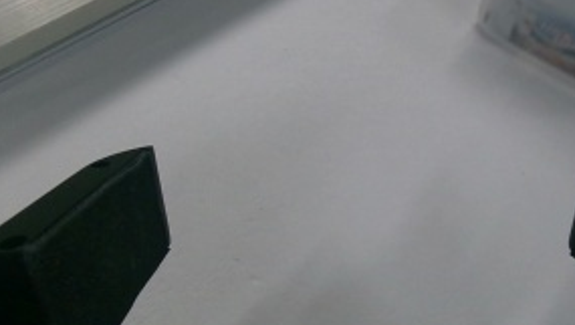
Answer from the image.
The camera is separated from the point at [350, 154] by 7 in.
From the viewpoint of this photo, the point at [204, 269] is 6 in away.
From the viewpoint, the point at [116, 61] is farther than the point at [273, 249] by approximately 2 in.
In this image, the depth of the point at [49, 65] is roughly 8 in.
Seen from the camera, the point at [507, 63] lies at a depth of 8 in.
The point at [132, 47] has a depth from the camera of 8 in.
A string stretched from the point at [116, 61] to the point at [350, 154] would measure 5 in.
